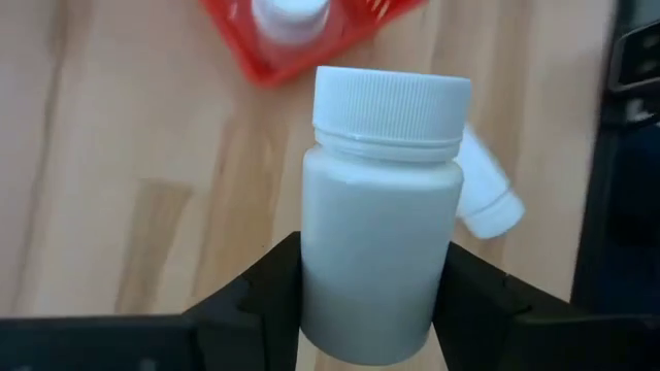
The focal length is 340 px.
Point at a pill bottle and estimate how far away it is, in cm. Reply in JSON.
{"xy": [381, 210], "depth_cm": 7.0}
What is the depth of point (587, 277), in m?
0.254
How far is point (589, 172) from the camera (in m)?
0.258
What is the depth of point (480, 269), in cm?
7.7
